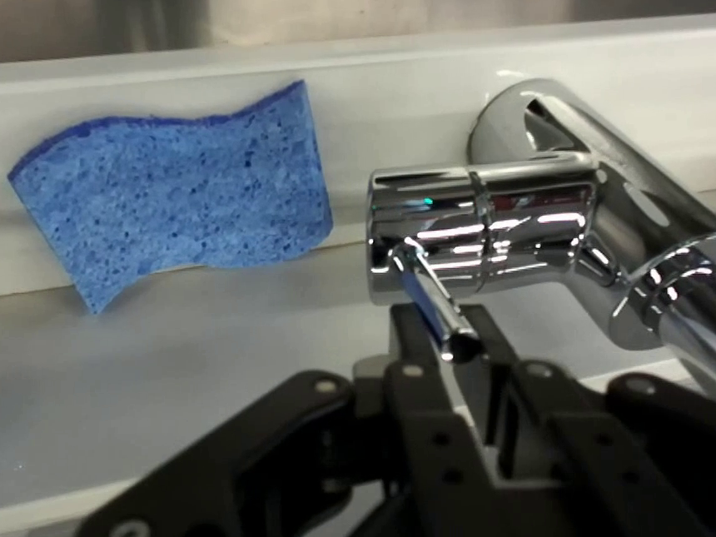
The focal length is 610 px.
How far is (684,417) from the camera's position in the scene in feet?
0.37

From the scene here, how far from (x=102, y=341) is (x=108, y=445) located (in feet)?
0.15

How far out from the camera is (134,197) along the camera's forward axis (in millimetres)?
219

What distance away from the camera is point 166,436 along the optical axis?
0.692 ft

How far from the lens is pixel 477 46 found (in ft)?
0.82

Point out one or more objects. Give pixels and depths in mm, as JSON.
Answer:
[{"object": "round side valve", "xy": [430, 218], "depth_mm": 200}, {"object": "blue sponge", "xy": [180, 179], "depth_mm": 222}, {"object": "thin lever handle", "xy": [430, 295], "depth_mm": 176}]

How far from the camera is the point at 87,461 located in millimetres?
202

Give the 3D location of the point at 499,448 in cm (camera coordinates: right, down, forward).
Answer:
(3.1, 4.0, 13.6)

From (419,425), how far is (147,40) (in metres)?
0.23

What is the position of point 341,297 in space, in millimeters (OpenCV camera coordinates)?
(-7, 13, 267)

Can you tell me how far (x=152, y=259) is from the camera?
0.782 feet

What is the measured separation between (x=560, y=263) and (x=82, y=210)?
0.17 metres

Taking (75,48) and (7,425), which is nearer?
(7,425)

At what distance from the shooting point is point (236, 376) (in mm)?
231

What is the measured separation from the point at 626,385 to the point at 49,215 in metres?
0.18

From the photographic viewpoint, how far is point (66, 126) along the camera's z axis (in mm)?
214

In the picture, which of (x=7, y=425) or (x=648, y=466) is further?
(x=7, y=425)

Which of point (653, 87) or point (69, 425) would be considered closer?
point (69, 425)
